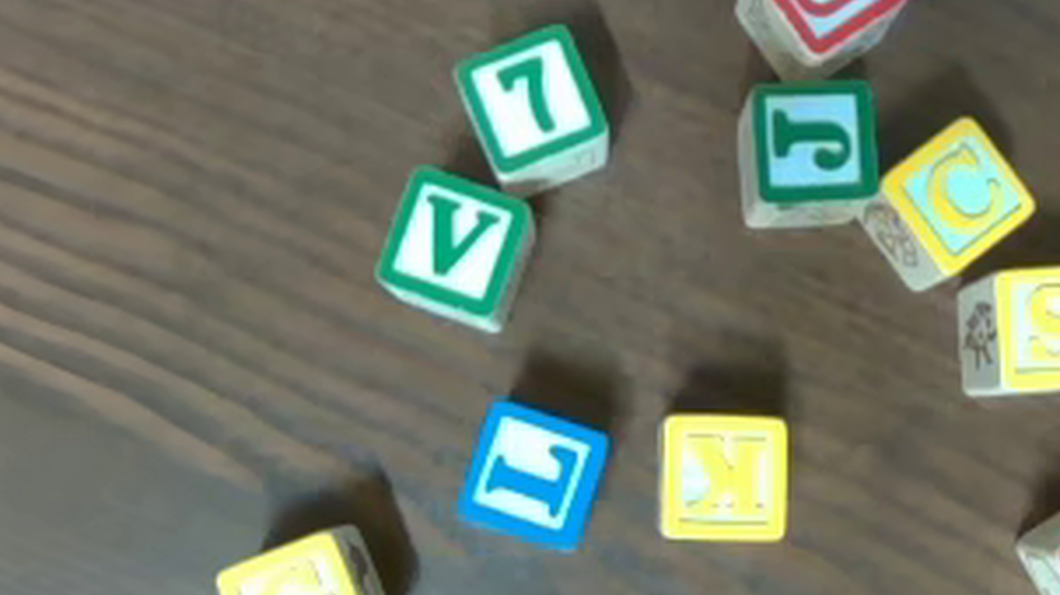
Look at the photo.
The pale-yellow-topped cube at (718, 446) sits 27.7 centimetres from the camera.
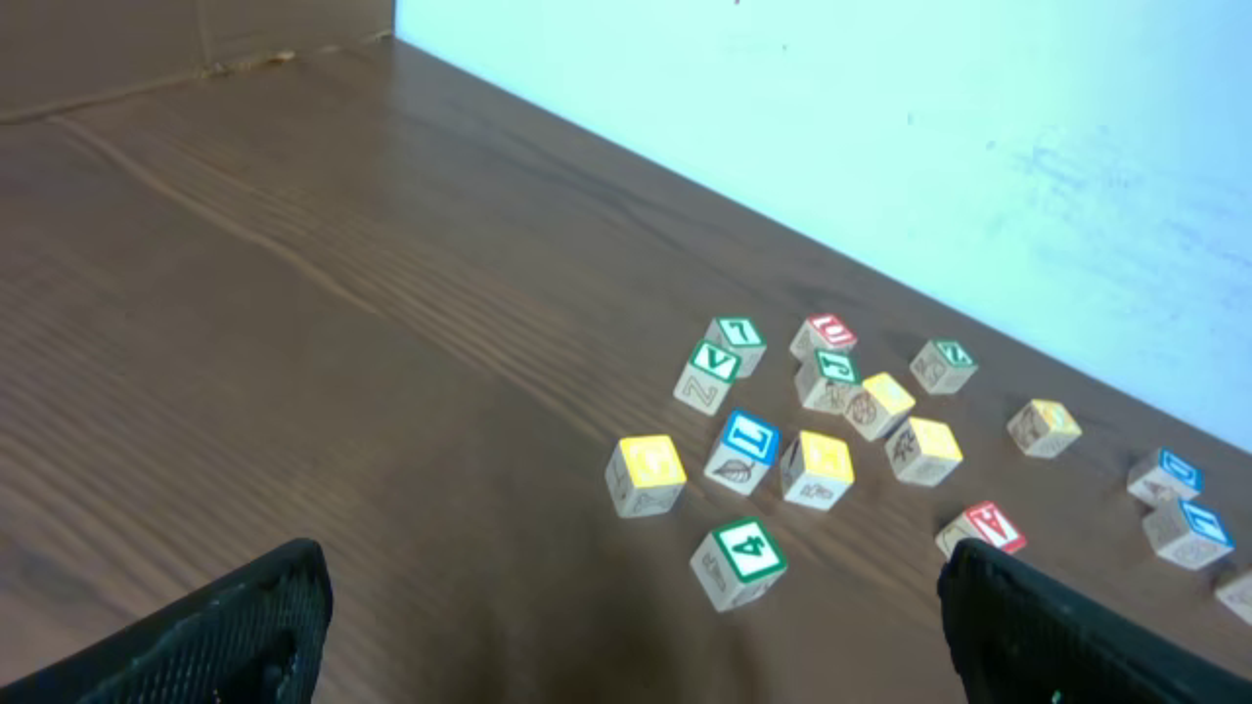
The pale-yellow-topped wooden cube at (881, 403) sits 41.5 centimetres from the camera.
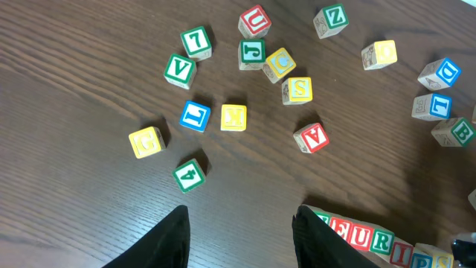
The pale-yellow-topped cube at (233, 112) sits 29.3 centimetres from the camera.
